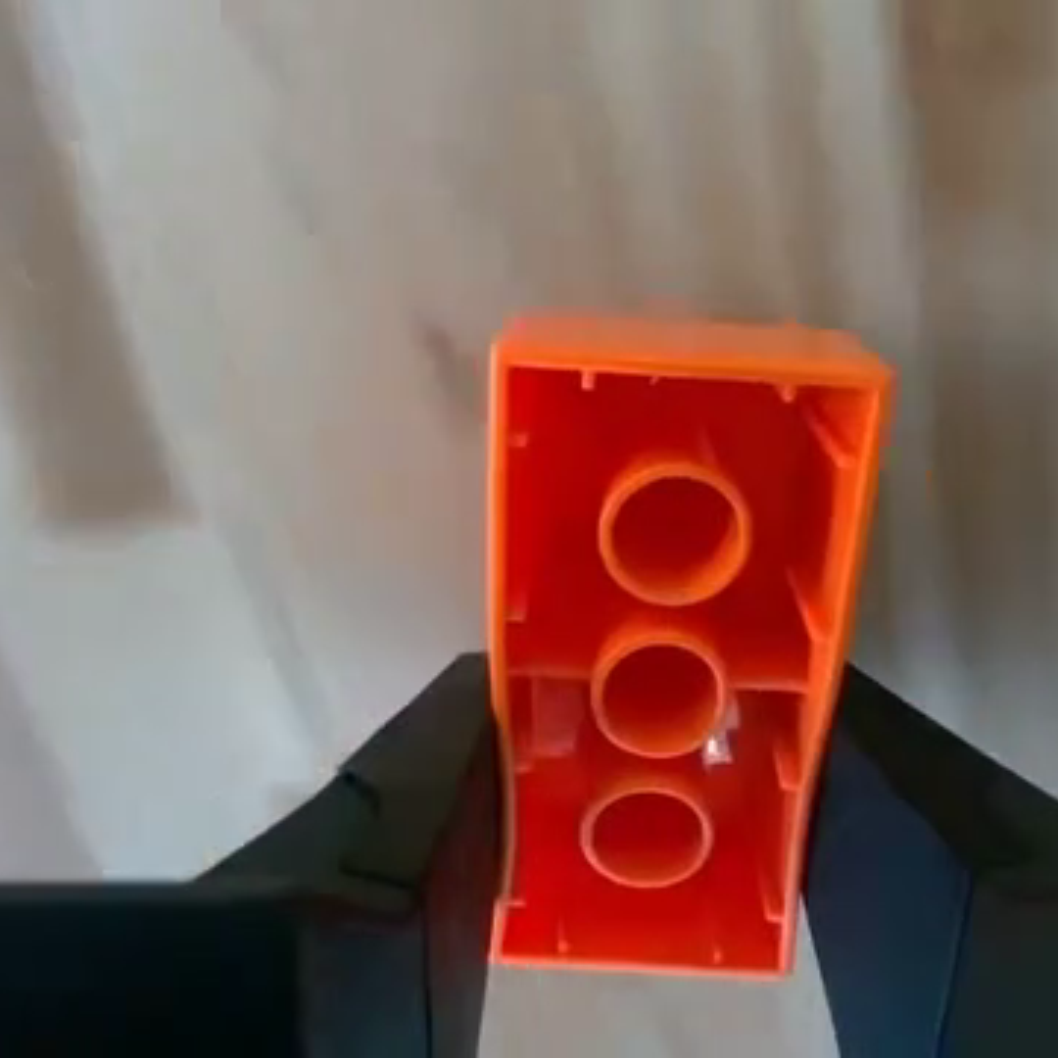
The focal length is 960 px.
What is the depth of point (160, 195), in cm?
10.5
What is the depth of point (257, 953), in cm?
3.5
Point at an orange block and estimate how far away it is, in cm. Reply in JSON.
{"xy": [683, 430], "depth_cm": 8.5}
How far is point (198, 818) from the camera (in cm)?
12.9
